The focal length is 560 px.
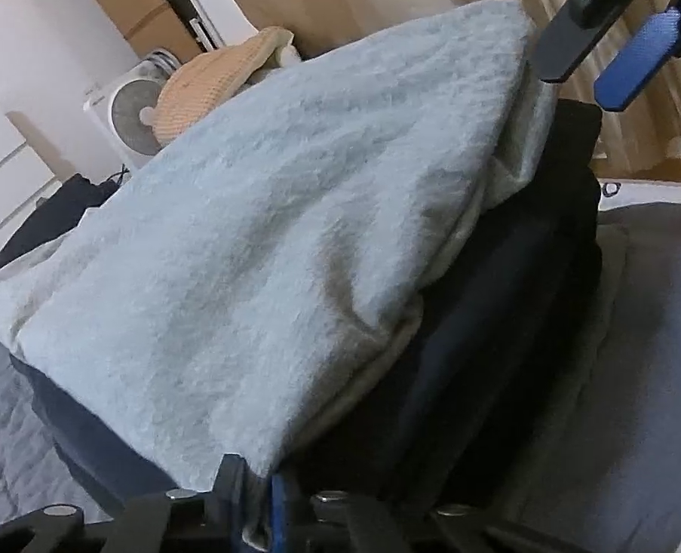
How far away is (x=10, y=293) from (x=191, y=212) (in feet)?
0.452

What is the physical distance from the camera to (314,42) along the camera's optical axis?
1388 mm

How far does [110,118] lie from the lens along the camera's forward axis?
1.559 meters

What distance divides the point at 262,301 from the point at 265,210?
4.2 centimetres

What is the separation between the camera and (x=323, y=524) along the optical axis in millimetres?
95

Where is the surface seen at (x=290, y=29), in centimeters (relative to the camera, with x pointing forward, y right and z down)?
(140.6, -11.5, -66.3)

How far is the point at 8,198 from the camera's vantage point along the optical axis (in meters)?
1.591

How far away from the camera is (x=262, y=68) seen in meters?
1.397

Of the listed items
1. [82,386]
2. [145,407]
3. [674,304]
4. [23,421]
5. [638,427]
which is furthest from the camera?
[23,421]

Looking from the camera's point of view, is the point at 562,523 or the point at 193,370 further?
the point at 562,523

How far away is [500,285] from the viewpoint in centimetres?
20.1

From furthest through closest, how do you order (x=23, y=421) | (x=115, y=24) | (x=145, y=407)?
(x=115, y=24) > (x=23, y=421) > (x=145, y=407)

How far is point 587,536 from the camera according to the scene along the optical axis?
0.218 metres

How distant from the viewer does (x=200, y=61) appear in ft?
5.106

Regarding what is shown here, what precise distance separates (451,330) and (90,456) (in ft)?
0.600

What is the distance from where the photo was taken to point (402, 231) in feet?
0.598

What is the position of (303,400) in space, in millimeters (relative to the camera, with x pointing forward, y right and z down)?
(151, -10, 34)

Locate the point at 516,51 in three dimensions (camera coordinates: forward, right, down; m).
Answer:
(0.217, 0.076, -0.095)

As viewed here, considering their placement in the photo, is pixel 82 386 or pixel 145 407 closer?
pixel 145 407

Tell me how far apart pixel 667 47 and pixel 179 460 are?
0.223m

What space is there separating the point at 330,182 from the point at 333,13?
1.201 metres

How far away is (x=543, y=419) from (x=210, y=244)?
0.614 feet

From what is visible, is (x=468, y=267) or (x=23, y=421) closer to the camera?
(x=468, y=267)
